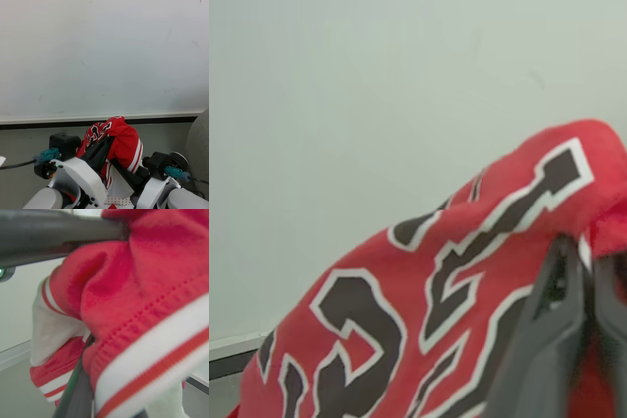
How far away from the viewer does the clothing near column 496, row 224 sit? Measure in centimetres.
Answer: 11.1
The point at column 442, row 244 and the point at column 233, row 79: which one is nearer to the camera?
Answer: point at column 442, row 244
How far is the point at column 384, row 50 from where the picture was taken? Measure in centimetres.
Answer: 61.6
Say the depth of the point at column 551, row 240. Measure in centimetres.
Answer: 9.9
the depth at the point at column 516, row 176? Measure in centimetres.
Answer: 11.0
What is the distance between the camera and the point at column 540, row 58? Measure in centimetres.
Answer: 68.1
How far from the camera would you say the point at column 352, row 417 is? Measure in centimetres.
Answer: 13.1
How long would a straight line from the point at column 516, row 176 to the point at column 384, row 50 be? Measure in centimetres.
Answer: 54.1
